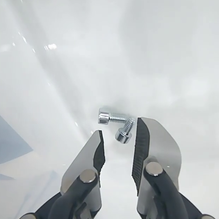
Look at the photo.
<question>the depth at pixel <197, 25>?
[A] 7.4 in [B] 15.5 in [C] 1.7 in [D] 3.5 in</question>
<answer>D</answer>
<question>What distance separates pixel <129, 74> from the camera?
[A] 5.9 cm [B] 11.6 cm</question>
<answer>B</answer>
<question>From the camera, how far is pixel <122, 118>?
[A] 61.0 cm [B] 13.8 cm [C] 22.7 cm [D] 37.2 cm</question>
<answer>B</answer>
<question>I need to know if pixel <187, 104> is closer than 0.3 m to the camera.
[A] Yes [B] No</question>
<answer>A</answer>
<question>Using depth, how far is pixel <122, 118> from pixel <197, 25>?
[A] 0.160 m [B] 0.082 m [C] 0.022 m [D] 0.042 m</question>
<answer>B</answer>
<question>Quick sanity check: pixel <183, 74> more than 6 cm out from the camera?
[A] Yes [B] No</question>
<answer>A</answer>
